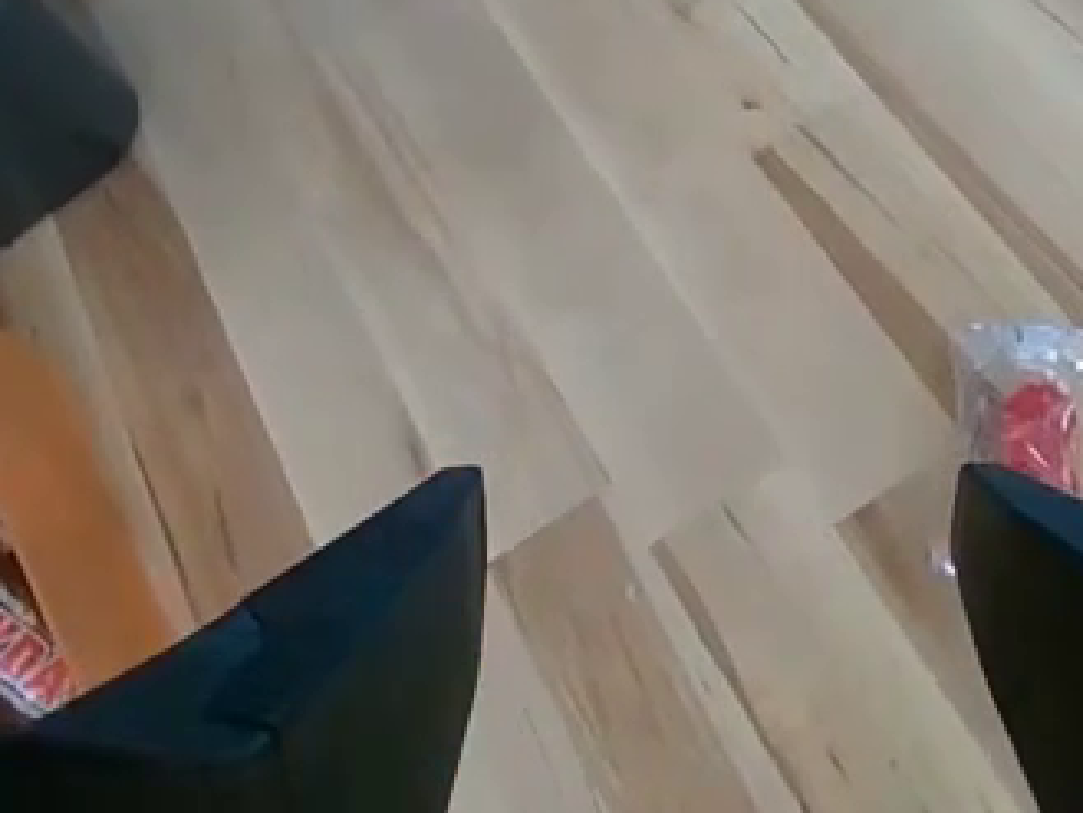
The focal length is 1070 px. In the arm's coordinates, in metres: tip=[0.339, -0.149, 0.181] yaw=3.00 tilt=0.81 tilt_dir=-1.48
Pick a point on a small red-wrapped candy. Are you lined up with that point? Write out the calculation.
Small red-wrapped candy: at (1022, 422)
Going straight down, the gripper lands at: (847, 695)
Gap right in the image ≈ 0.052 m
Gap up in the image ≈ 0.069 m
Image right, in the arm's axes = (cos(yaw), sin(yaw)) = (cos(3.00), sin(3.00)) = (-0.990, 0.141)
Image up, in the arm's axes = (-sin(yaw), cos(yaw)) = (-0.141, -0.990)
Move = gap right × image right + gap up × image up = 0.052 × (-0.990, 0.141) + 0.069 × (-0.141, -0.990) = (-0.061, -0.061) m
New position = tip + move = (0.339, -0.149) + (-0.061, -0.061) = (0.278, -0.210) m
Length of the move = √((-0.061)² + (-0.061)²) = 0.086 m
Lined up (within 0.02 m)? 0.086 ≥ 0.02, so no
